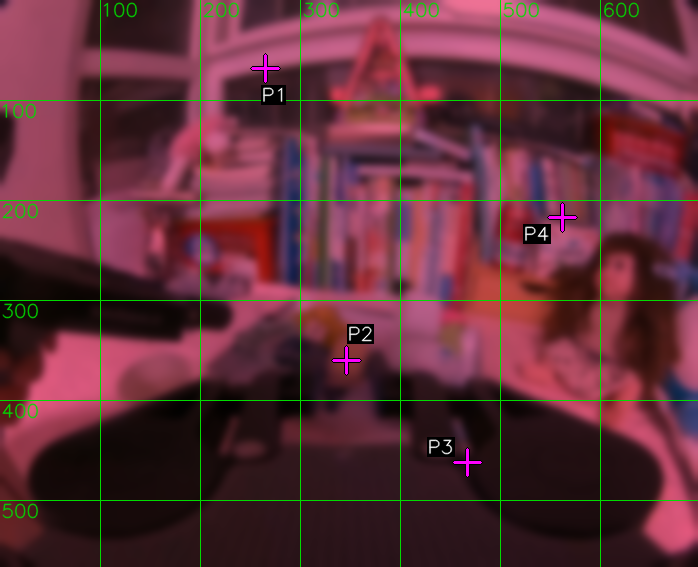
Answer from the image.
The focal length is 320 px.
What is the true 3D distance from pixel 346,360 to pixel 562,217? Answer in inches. 21.1in
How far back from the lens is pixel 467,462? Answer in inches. 2.1in
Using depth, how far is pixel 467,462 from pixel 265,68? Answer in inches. 36.7in
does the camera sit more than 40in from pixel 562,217 No
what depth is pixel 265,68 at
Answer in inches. 28.6in
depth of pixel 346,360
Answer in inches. 5.3in
